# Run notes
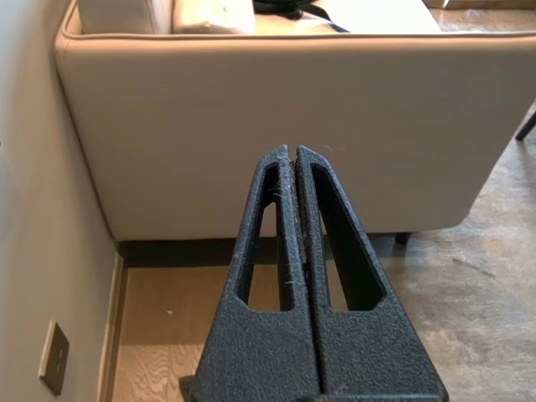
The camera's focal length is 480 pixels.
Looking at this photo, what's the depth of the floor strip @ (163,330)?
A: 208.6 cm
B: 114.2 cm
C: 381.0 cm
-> B
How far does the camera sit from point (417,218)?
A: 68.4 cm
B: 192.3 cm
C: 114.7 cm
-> C
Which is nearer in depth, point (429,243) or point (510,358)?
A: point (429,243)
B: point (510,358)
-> B
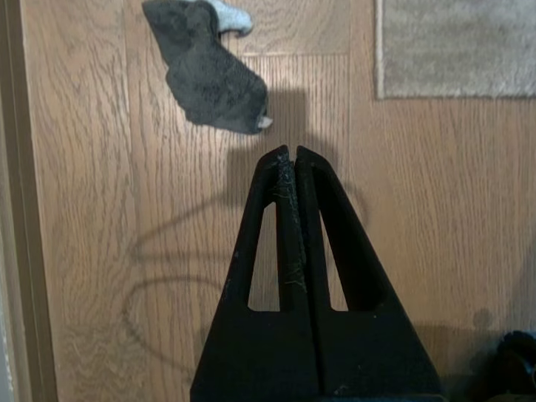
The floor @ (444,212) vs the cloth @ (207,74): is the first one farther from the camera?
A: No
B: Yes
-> B
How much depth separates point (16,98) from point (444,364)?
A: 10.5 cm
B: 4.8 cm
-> A
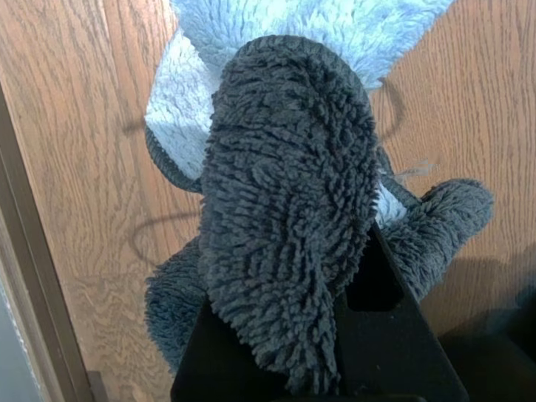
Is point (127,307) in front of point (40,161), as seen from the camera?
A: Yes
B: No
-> B
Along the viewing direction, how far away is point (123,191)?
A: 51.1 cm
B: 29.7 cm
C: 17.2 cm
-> A
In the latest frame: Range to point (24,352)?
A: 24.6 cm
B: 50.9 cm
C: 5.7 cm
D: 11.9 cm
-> B
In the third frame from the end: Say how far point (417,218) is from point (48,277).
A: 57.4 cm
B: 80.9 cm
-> B
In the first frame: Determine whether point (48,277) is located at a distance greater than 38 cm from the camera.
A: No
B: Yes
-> B
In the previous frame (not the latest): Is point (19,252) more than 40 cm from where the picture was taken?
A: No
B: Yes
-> B
